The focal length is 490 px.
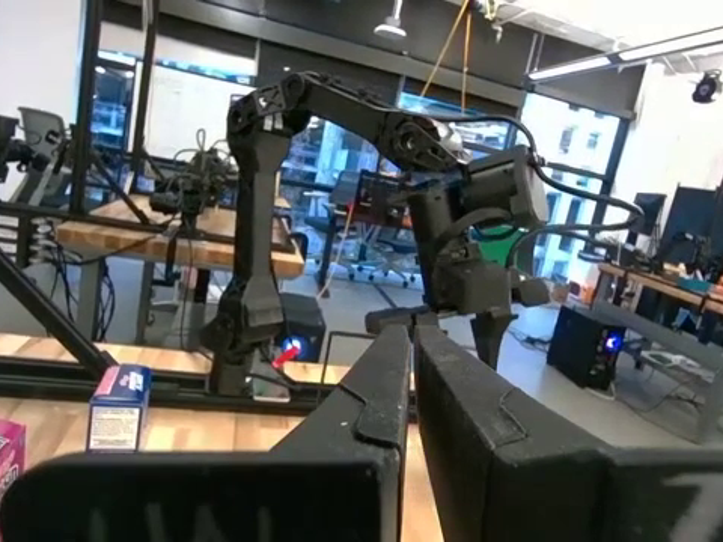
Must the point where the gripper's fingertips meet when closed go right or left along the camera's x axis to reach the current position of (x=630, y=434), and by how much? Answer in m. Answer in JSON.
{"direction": "right", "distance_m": 1.540}

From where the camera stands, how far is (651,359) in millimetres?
3323

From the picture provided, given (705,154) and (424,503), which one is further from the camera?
(705,154)

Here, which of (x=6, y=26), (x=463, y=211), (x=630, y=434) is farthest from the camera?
(x=6, y=26)

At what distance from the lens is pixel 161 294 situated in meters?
2.731

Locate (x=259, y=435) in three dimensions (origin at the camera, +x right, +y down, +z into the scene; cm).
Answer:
(-13.1, 21.3, 63.8)

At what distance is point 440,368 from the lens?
0.082 m

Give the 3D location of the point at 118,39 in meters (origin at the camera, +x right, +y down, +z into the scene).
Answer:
(-1.770, -1.684, 3.580)

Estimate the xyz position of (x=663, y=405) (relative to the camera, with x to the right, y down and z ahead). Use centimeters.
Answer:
(197.4, 88.1, 313.6)

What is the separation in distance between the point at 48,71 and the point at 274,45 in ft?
5.231

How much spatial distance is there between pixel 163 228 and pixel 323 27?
2.940m

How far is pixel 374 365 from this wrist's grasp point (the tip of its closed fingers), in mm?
27

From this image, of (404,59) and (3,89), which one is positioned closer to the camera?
(3,89)

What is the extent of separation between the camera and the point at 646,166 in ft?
14.573

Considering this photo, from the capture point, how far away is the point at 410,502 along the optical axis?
49.3cm

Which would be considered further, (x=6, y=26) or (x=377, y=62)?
(x=377, y=62)

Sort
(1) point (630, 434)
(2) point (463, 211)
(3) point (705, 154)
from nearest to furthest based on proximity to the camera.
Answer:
(2) point (463, 211) < (1) point (630, 434) < (3) point (705, 154)

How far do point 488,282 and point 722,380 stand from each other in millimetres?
3069

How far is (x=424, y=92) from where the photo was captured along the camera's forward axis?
4093 mm

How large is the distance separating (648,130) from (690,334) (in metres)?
2.193

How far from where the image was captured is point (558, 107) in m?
4.491

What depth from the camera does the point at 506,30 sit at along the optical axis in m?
4.270

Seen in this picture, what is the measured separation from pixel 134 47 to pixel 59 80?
0.586 metres

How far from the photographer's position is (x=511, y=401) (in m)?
0.070

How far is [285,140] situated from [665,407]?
340.0 centimetres

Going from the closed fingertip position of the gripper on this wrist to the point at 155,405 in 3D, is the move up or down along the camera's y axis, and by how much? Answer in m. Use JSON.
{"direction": "down", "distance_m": 0.161}

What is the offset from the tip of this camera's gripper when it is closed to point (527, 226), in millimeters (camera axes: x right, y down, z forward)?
(140, -59, 340)
